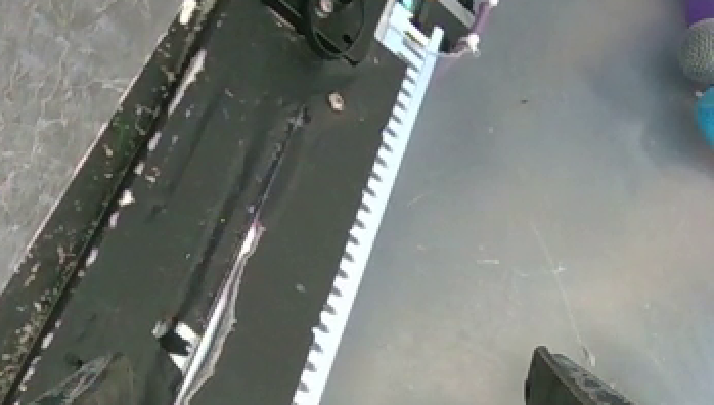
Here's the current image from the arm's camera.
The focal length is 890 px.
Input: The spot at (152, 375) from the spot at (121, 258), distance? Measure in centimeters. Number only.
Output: 5.2
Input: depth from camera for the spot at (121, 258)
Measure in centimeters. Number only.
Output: 38.0
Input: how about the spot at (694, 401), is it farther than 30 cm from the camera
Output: yes
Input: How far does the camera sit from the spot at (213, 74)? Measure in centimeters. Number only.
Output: 44.4
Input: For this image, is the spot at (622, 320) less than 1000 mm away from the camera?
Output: yes
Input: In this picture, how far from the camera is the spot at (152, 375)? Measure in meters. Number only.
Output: 0.369
